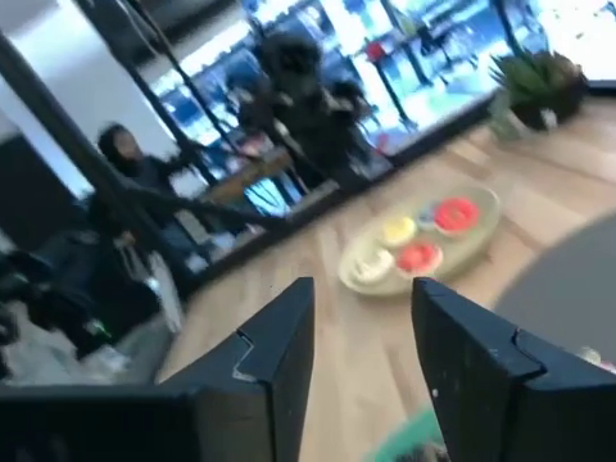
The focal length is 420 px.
- closest to lens, point <393, 410> or point <434, 148>: point <393, 410>
- greater camera distance (point <162, 311>, point <469, 231>): point <162, 311>
- viewer distance to point <448, 154> (cm): 67.5
- camera depth of point <297, 140> (cm): 70.6
- estimated depth of point <497, 199> (cm): 44.2
